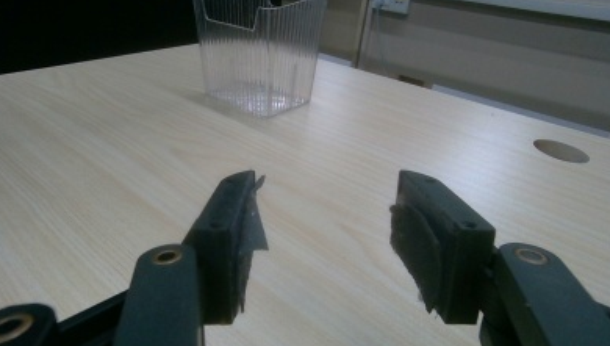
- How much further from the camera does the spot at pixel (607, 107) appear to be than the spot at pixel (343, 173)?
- Approximately 40.2 in.
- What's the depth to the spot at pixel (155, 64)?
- Approximately 18.0 in.
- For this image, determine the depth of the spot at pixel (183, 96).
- Approximately 14.8 in.
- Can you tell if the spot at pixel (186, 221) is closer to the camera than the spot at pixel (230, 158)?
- Yes.
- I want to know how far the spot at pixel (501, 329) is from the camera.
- Approximately 2.6 in.
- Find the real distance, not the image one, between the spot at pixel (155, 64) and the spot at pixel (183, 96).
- Approximately 4.8 in.
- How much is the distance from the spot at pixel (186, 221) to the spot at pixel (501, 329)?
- Approximately 7.2 in.
